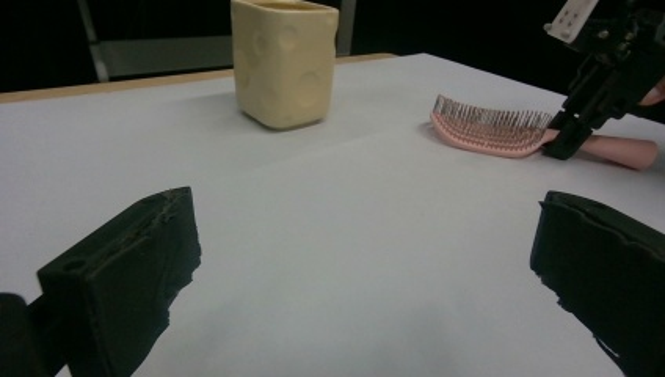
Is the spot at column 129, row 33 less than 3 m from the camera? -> Yep
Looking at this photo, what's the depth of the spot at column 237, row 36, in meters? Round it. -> 0.32 m
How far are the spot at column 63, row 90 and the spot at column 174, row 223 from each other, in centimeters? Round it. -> 49 cm
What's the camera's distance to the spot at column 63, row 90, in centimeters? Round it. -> 43 cm
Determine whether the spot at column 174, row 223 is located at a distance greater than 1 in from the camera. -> Yep
